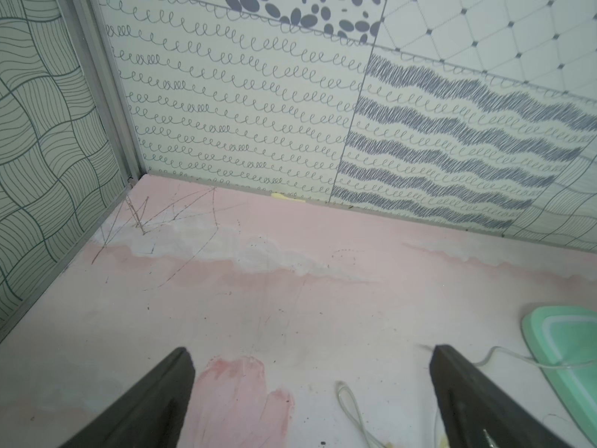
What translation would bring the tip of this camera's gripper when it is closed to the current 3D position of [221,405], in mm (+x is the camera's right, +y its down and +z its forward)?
(-83, 126, 171)

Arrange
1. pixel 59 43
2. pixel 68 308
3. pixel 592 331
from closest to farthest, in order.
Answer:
pixel 68 308
pixel 59 43
pixel 592 331

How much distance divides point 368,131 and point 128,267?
16.29 inches

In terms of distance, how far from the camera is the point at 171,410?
0.087m

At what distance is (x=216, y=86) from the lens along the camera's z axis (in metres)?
0.406

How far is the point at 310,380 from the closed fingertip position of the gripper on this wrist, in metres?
0.230

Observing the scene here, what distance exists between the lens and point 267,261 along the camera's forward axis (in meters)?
0.395

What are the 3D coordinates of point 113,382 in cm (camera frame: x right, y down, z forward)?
(-18.6, 15.0, 26.9)

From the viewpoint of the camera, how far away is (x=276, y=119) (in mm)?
431

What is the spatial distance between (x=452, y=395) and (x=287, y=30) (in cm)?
41.2

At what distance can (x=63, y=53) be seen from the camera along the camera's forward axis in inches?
13.77

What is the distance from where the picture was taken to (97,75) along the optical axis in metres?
0.392

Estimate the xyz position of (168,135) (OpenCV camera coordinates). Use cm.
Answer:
(-23.6, -15.2, 47.0)

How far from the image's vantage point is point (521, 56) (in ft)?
1.100

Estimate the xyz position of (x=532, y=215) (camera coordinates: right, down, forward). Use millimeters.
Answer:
(509, -17, 515)

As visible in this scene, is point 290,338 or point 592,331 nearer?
point 290,338

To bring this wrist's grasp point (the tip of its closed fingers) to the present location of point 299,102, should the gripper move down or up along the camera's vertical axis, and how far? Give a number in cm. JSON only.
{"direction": "up", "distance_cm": 23.5}

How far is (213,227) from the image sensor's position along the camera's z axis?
423 millimetres

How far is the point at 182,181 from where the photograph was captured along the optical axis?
48.8 centimetres

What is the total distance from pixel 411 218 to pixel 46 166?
0.620 meters

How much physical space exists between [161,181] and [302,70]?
1.028ft

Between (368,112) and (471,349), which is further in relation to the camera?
(368,112)

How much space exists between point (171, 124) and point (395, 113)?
38.9 cm

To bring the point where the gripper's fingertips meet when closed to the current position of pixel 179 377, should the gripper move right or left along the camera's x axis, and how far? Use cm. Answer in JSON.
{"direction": "left", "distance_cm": 4.7}

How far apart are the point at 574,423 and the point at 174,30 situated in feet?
2.345

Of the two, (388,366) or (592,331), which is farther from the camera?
(592,331)

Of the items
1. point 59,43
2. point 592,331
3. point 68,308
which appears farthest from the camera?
point 592,331
